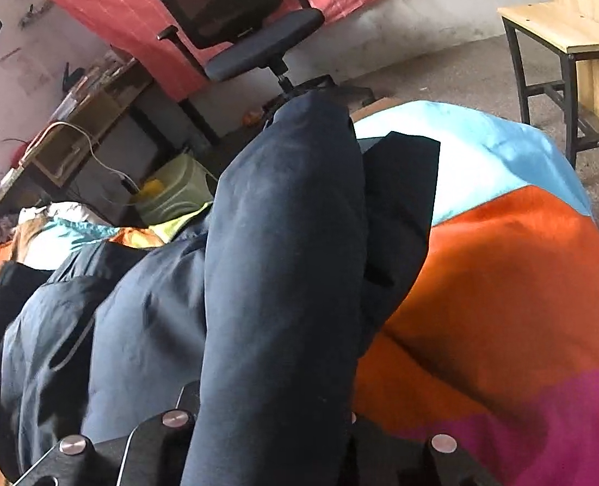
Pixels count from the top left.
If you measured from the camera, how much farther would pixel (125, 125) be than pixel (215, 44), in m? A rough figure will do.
0.3 m
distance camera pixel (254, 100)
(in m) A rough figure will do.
1.7 m
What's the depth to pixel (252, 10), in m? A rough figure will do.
1.2 m
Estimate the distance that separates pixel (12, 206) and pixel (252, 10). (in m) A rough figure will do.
1.2 m
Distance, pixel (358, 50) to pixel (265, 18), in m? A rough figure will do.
0.5 m
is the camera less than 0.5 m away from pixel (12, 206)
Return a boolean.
False
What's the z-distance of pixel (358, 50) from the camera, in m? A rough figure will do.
1.5 m
